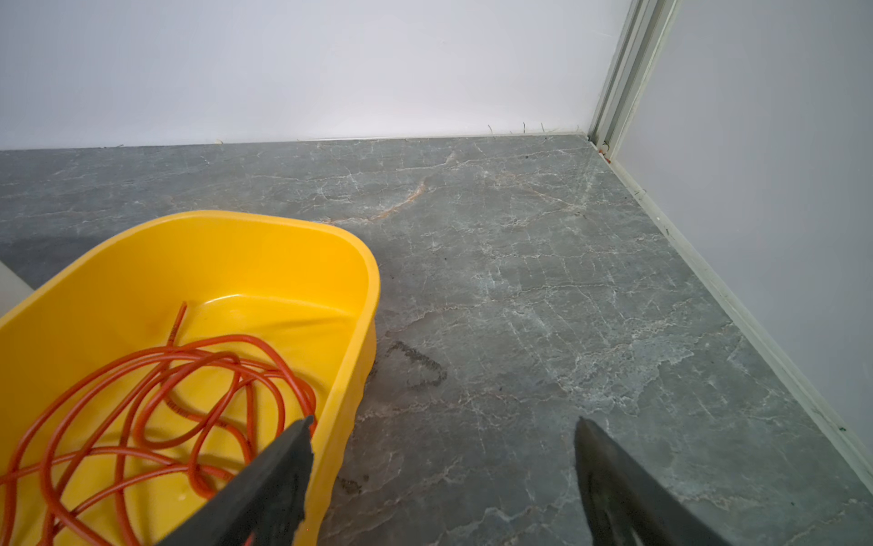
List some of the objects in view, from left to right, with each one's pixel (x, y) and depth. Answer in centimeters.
- red rubber cord: [139, 459]; 15.4 cm
- yellow plastic tray: [310, 290]; 20.9 cm

